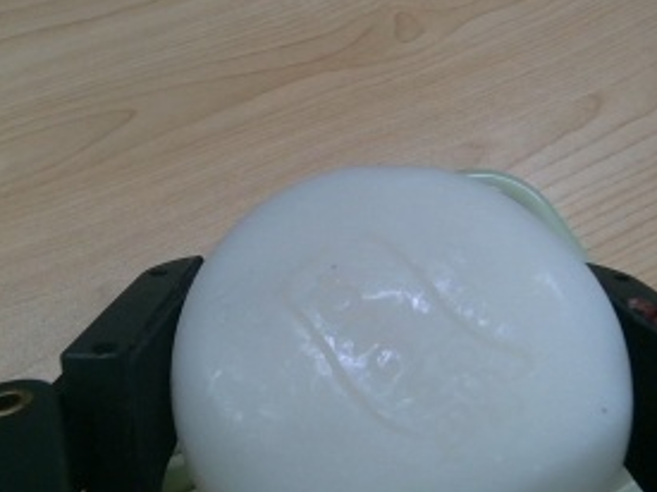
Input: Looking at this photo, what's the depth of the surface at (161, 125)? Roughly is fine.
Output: 7 inches.
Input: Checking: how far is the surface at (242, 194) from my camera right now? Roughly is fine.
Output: 7 inches.
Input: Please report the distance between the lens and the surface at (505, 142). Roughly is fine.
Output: 7 inches.
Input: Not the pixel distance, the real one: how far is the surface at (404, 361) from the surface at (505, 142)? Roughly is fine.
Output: 5 inches.
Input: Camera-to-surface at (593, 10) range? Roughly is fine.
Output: 8 inches.
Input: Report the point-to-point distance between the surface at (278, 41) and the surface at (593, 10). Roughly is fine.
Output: 5 inches.
